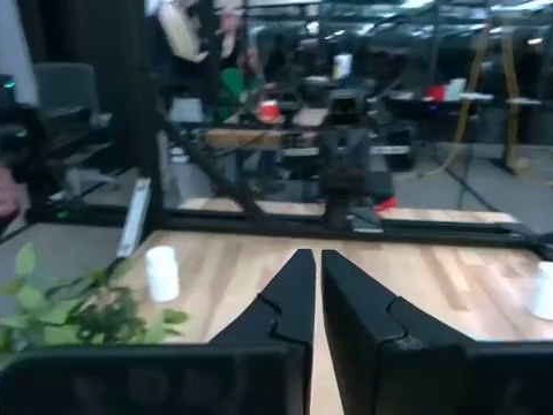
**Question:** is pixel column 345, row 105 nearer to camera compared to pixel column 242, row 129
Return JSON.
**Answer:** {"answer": true}

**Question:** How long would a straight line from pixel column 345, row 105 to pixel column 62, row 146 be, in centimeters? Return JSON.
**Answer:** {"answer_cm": 55.8}

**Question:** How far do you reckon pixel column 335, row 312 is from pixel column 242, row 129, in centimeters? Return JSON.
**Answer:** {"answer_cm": 172.2}

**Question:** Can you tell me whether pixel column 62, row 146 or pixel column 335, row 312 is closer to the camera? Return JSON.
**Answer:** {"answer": "pixel column 335, row 312"}

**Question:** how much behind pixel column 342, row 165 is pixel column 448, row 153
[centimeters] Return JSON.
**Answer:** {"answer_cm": 330.0}

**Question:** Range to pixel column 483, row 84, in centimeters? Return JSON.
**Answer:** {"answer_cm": 370.9}

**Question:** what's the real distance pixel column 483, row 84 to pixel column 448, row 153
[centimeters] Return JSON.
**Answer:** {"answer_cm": 76.4}

